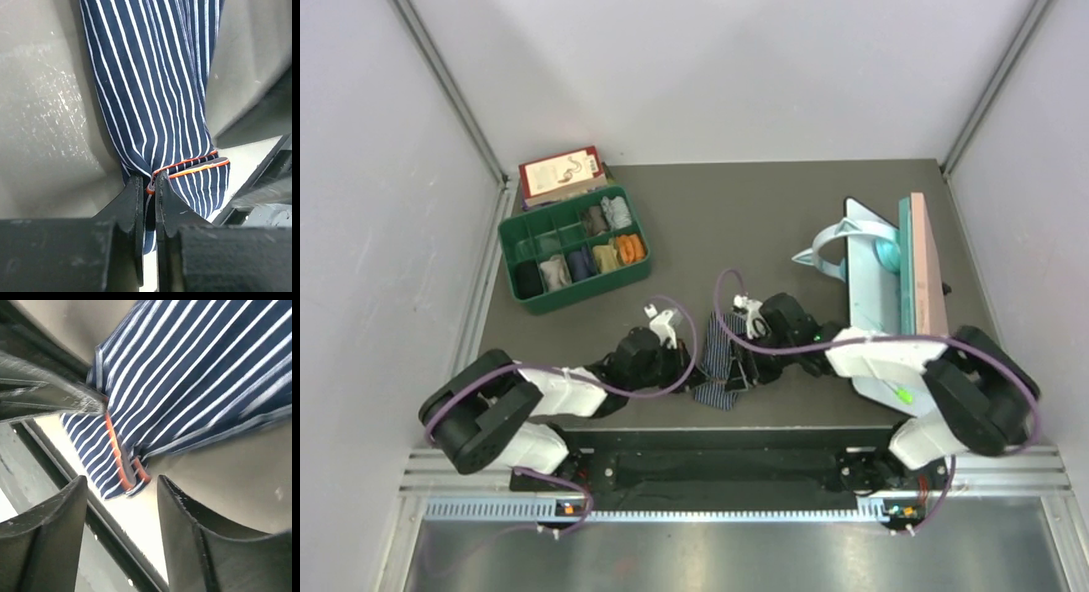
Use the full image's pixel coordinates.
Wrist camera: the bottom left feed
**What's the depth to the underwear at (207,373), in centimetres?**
11.7 cm.

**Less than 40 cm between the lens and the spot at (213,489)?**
Yes.

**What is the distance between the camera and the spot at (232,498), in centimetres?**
14.5 cm.

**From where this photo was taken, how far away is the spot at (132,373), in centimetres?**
13.5 cm.

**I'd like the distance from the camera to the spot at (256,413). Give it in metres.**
0.115 m.

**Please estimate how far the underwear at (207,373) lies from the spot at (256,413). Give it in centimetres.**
3.0 cm.

